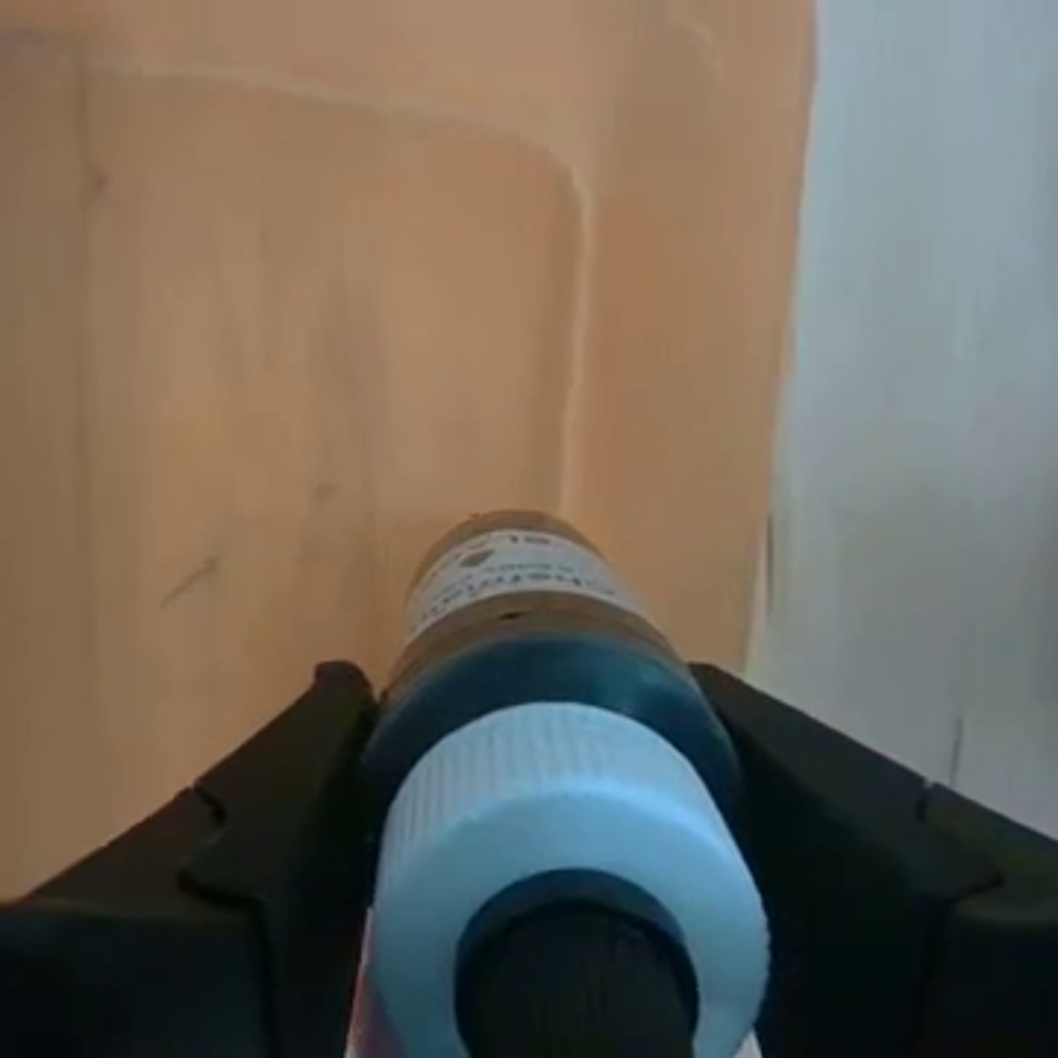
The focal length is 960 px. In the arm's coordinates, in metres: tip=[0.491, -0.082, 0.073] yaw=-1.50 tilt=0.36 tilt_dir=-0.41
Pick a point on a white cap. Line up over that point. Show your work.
White cap: at (568, 853)
Spot straight below the gripper: (527, 697)
Gap right in the image ≈ -0.008 m, ignoring height (the point only appears right of the landing spot because of the viewpoint)
Gap up in the image ≈ -0.001 m
Image right, in the arm's axes = (cos(yaw), sin(yaw)) = (cos(-1.50), sin(-1.50)) = (0.071, -0.997)
Image up, in the arm's axes = (-sin(yaw), cos(yaw)) = (0.997, 0.071)
Move = gap right × image right + gap up × image up = -0.008 × (0.071, -0.997) + (-0.001) × (0.997, 0.071) = (-0.002, 0.008) m
Target = tip + move = (0.491, -0.082) + (-0.002, 0.008) = (0.489, -0.074) m
Distance to move = √((-0.002)² + 0.008²) = 0.008 m
Lined up before the move (within 0.02 m)? 0.008 < 0.02, so yes
